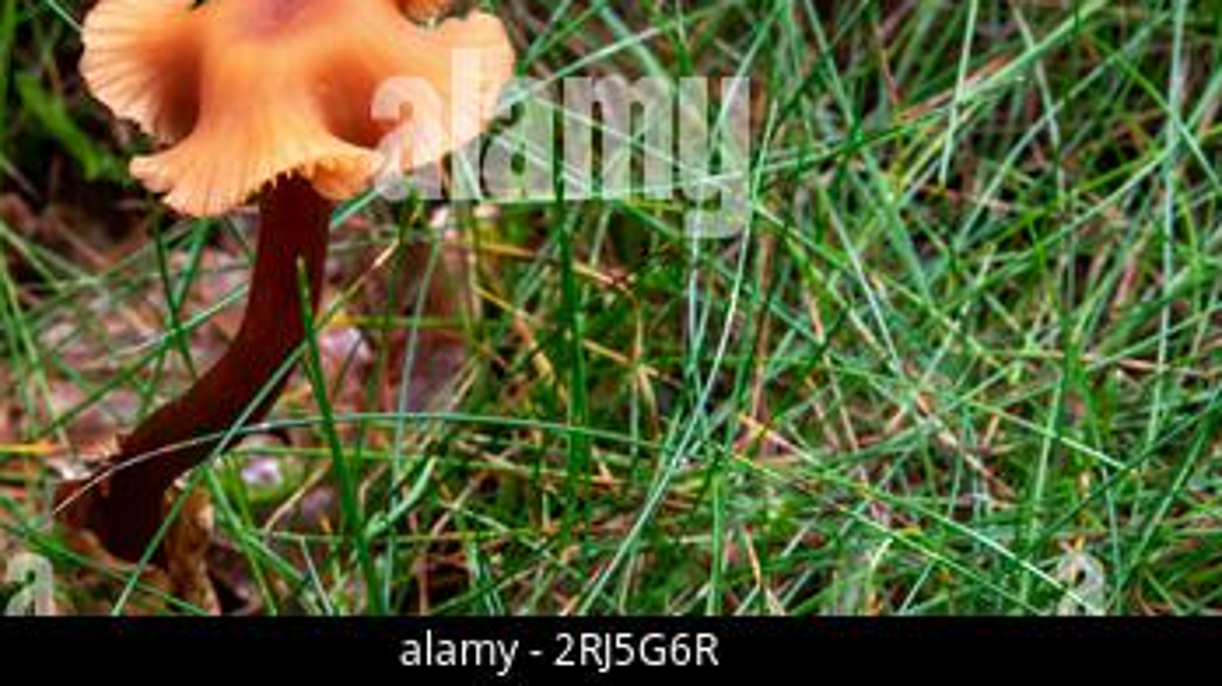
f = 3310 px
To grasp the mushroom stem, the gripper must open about 0.007 m.
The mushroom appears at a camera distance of 0.306 m.
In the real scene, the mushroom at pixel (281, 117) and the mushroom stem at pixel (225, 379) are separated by 0.040 m, point to point.
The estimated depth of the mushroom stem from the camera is 0.336 m.
